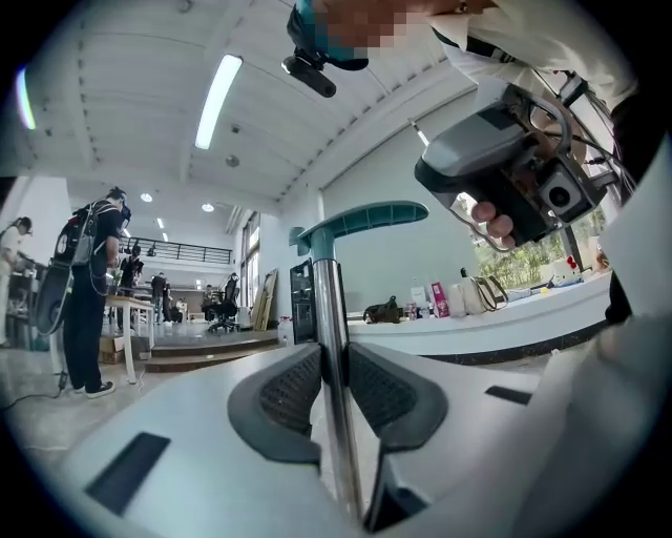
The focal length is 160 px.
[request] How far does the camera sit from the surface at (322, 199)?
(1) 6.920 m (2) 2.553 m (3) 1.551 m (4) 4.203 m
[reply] (2) 2.553 m
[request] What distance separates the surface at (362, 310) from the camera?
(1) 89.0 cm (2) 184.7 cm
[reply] (2) 184.7 cm
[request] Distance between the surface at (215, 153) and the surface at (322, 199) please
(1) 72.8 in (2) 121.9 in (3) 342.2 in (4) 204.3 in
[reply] (1) 72.8 in
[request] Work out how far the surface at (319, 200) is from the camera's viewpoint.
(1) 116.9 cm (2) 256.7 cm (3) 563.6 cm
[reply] (2) 256.7 cm
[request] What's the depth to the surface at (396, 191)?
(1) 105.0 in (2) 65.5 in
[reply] (2) 65.5 in
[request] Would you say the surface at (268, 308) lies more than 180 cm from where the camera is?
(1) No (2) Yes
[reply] (2) Yes
